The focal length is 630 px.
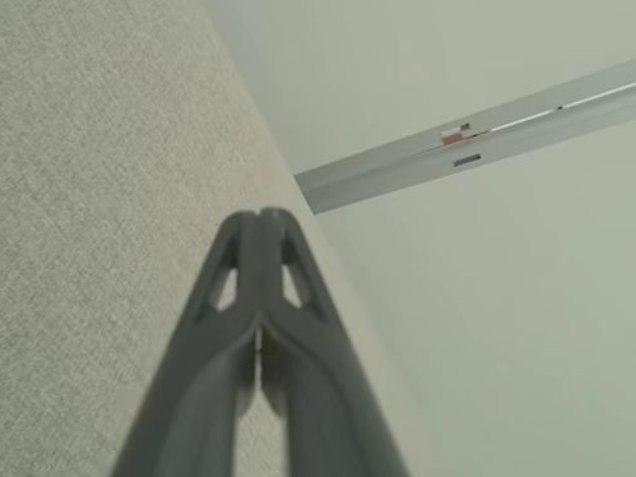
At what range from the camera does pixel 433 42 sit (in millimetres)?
757

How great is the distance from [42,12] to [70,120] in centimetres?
5.0

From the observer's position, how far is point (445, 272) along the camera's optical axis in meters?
0.939

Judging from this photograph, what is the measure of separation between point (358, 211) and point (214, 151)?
1.769 ft

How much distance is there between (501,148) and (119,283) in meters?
0.671

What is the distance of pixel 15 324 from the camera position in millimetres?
199

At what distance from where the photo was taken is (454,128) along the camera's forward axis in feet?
2.690

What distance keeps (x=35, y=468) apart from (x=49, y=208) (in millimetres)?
91

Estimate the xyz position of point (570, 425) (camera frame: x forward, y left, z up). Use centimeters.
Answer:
(104.9, -39.2, -29.1)

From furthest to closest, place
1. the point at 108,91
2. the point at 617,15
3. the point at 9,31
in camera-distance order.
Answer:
1. the point at 617,15
2. the point at 108,91
3. the point at 9,31

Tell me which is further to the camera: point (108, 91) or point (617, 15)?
point (617, 15)

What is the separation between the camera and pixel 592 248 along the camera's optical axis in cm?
89.4

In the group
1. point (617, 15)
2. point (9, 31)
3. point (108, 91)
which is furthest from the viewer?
point (617, 15)

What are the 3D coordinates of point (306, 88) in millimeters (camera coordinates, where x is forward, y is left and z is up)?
(798, 15, 193)

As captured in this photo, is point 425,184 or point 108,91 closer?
point 108,91

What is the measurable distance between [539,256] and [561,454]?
0.376m

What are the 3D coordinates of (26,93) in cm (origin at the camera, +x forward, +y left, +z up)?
(22.7, 11.3, 5.6)

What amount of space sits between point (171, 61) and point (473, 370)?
31.83 inches

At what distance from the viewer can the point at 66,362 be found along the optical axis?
0.217 metres

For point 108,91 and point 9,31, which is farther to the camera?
point 108,91

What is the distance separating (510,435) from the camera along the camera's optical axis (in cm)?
108.5

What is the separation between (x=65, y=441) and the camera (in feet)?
0.686

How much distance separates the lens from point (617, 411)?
1.011 m
